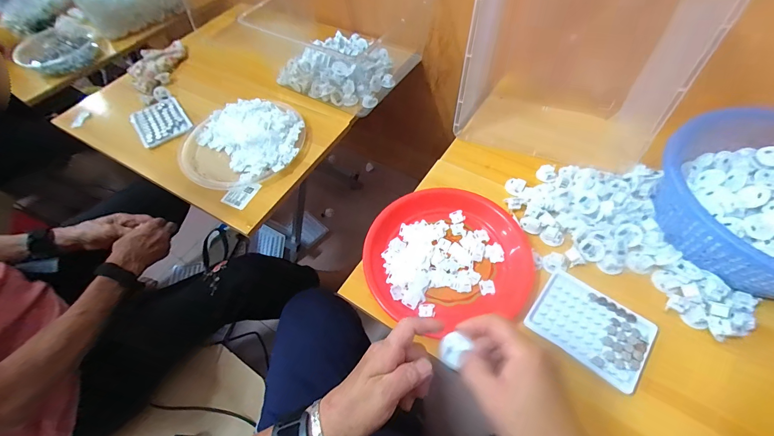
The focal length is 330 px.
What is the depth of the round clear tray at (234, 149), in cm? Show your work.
Endpoints: (185, 175), (299, 114)
True span ≈ 25.2 cm
Apparent span = √((299 - 185)² + (175 - 114)²) = 129 px
Distance = focal length · true span / apparent span = 330 · 25.2 / 129 = 64.5 cm
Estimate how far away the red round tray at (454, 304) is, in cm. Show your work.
Endpoints: (361, 263), (535, 263)
True span ≈ 25.4 cm
Apparent span = 535 - 361 = 174 px
Distance = focal length · true span / apparent span = 330 · 25.4 / 174 = 48.2 cm
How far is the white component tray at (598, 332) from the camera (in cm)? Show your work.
Endpoints: (538, 296), (645, 362)
True span ≈ 15.8 cm
Apparent span = √((645 - 538)² + (362 - 296)²) = 126 px
Distance = focal length · true span / apparent span = 330 · 15.8 / 126 = 41.4 cm
